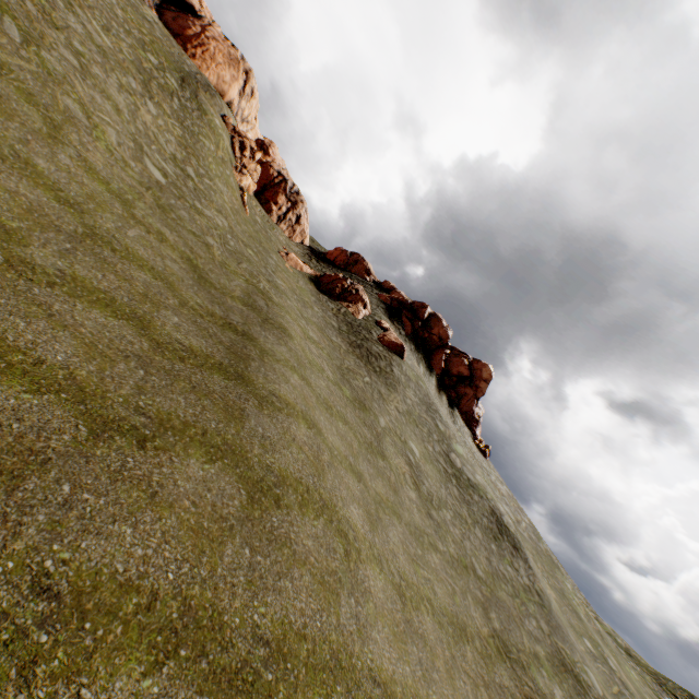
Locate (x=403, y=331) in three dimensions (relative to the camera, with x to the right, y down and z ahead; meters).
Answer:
(5.83, -1.94, 37.72)

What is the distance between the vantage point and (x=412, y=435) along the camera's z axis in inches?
906

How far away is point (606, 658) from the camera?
24.2m

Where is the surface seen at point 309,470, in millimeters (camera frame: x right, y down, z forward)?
(-1071, 3243, 9391)

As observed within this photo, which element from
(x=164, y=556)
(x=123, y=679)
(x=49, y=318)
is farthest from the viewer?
(x=49, y=318)

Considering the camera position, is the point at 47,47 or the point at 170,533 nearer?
the point at 170,533

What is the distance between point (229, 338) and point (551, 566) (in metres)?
35.7

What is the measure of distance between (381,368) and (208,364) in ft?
59.5

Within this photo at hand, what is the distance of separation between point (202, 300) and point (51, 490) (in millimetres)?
8806

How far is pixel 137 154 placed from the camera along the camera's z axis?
16484 millimetres

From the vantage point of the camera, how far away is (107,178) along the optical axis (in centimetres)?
1290

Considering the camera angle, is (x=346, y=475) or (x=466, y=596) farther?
(x=466, y=596)

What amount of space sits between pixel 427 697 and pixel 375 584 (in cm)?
251

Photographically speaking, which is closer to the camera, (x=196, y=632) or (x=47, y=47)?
(x=196, y=632)

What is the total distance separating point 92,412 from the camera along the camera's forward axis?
5965 mm

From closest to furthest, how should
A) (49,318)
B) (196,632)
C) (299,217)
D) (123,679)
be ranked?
(123,679) < (196,632) < (49,318) < (299,217)

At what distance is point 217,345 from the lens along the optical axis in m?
10.8

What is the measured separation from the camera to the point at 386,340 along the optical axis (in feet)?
98.6

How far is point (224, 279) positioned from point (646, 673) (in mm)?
53106

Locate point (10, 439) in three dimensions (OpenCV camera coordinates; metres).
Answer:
(-4.64, 1.23, 4.78)

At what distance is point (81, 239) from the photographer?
30.8ft

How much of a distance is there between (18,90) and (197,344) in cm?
997

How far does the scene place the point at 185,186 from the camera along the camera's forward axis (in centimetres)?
1959
